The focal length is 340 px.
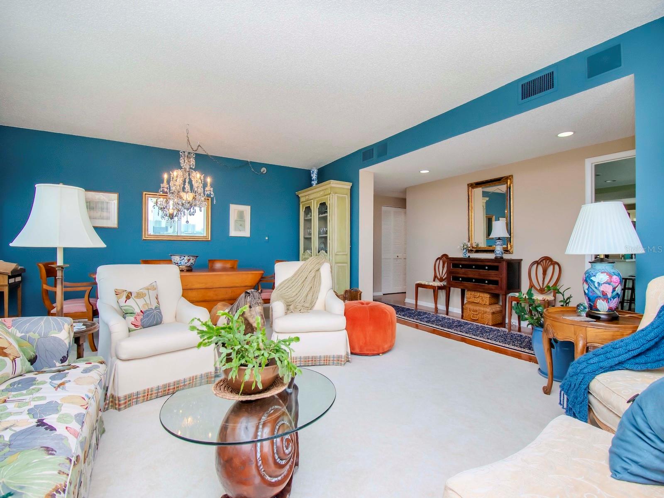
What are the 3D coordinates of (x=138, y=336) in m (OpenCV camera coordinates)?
(-1.34, 0.61, 2.35)

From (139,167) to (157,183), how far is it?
12.3 inches

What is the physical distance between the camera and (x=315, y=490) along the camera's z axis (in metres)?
1.48

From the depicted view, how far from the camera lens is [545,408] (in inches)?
87.2

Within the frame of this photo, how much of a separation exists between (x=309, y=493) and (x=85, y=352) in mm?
3030

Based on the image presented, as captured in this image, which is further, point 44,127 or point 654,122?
point 44,127

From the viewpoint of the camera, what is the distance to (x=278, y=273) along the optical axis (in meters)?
3.73

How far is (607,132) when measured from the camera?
3.43 m

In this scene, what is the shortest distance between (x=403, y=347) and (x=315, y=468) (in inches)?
83.7

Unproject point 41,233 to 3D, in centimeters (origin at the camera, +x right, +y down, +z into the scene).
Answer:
(-170, -9, 199)

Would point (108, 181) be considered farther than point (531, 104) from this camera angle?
Yes

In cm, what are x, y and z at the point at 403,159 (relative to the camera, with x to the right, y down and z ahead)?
(95, -119, 451)

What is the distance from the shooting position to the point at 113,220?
4.81m

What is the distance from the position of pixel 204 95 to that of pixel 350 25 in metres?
1.72

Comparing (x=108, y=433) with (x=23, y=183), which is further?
(x=23, y=183)

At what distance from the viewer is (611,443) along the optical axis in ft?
3.56

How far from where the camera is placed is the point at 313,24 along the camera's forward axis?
2.32m

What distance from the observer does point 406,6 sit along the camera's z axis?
213cm

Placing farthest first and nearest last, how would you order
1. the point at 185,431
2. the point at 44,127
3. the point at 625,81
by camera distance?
1. the point at 44,127
2. the point at 625,81
3. the point at 185,431

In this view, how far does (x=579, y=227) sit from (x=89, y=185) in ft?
18.3

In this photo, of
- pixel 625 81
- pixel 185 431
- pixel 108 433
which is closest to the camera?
pixel 185 431

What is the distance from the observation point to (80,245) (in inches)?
80.7

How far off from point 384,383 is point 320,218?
335 centimetres
